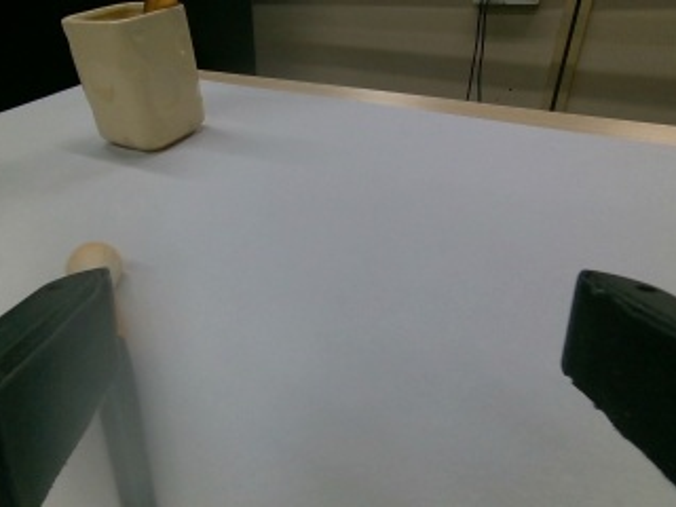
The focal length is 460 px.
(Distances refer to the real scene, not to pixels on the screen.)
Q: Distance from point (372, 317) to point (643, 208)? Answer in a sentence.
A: Point (643, 208) and point (372, 317) are 7.6 inches apart.
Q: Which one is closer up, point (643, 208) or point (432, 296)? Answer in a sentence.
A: Between point (643, 208) and point (432, 296), the one more in the foreground is point (432, 296).
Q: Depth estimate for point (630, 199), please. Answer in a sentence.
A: From where the picture was taken, point (630, 199) is about 12.0 inches away.
